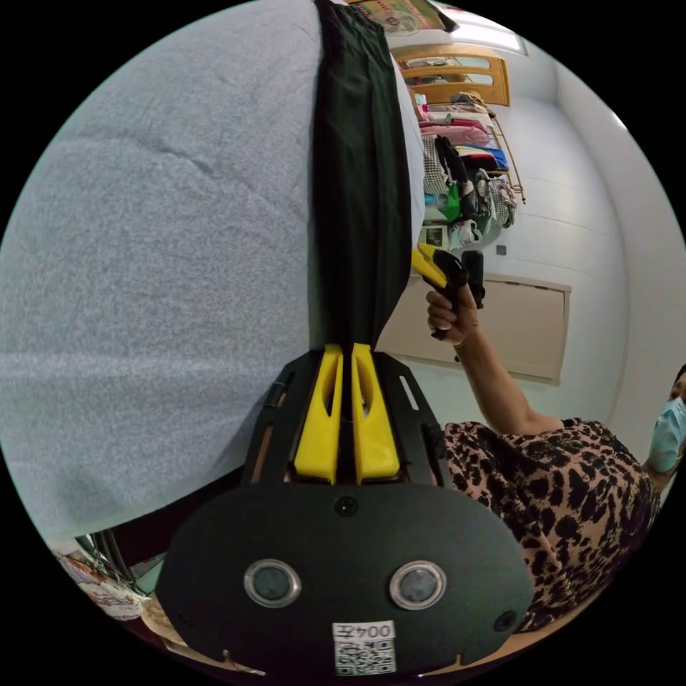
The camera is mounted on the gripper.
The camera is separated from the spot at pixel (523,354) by 1.56 m.
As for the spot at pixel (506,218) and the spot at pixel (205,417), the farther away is the spot at pixel (506,218).
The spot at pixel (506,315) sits 1.62 m from the camera.
